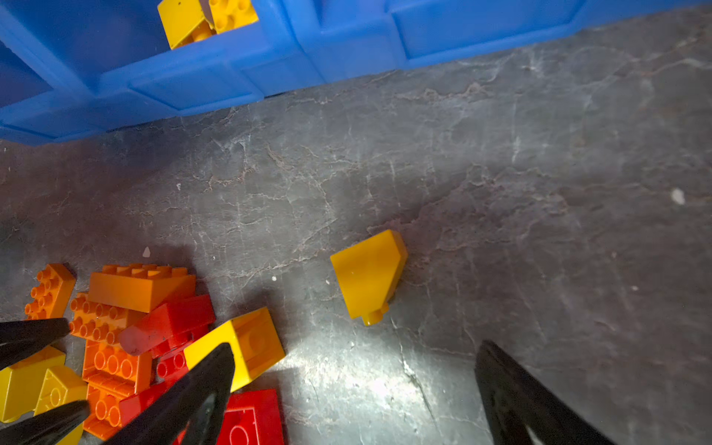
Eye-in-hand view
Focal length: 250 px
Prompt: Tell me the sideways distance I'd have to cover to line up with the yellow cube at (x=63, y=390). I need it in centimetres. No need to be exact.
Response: left: 22 centimetres

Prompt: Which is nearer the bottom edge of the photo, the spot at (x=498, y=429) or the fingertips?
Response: the spot at (x=498, y=429)

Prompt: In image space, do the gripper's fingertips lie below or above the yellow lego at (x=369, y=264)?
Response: below

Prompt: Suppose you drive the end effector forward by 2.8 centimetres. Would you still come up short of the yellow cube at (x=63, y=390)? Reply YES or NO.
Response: YES

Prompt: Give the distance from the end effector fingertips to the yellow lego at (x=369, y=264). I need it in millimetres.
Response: 36 millimetres

